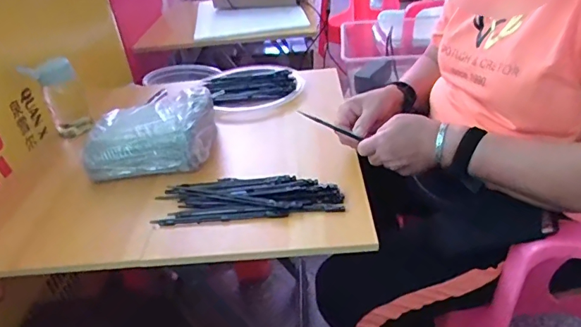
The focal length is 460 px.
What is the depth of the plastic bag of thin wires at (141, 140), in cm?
78.4
